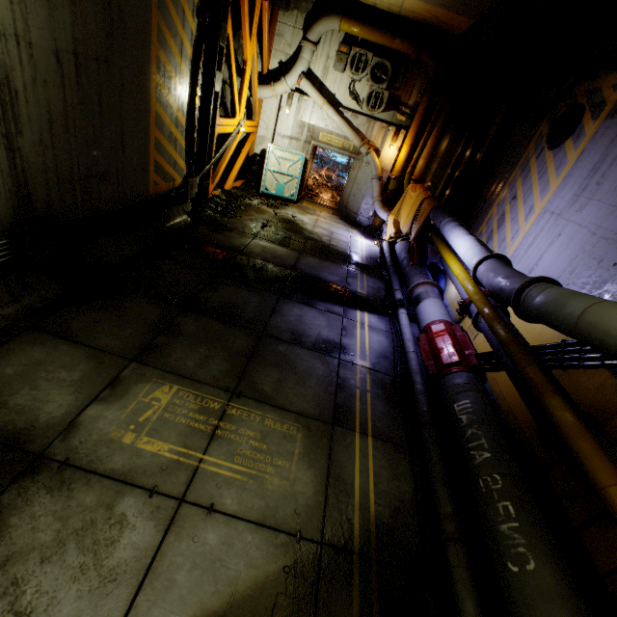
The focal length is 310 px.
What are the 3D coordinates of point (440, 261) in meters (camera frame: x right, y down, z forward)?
(3.66, -1.30, 8.57)

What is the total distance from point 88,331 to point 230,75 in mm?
9003

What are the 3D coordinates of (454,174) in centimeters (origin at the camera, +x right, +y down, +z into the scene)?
(551, -507, 1164)

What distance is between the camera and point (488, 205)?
27.5ft

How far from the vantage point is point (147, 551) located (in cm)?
274

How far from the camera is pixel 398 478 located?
13.3 feet

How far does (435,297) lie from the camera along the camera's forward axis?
7.47 m

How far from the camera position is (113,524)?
282 centimetres

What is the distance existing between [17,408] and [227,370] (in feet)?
7.79

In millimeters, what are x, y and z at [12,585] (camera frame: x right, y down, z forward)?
(-2262, 2114, 2354)

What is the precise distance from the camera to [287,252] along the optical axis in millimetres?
9219

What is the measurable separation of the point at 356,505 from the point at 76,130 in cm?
668

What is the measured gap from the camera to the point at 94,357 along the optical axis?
14.0 feet

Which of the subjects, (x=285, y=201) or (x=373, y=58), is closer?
(x=373, y=58)

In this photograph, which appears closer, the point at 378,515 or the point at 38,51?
the point at 378,515

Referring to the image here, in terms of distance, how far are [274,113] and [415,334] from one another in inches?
443

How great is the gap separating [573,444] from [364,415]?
2.49 metres

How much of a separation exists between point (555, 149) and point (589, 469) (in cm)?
648

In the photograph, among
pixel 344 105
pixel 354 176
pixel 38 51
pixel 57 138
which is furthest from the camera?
pixel 354 176

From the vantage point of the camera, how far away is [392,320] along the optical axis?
7.38 meters

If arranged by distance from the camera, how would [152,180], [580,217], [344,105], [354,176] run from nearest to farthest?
[580,217], [152,180], [344,105], [354,176]

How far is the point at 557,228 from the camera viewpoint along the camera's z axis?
5582mm

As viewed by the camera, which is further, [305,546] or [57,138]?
[57,138]
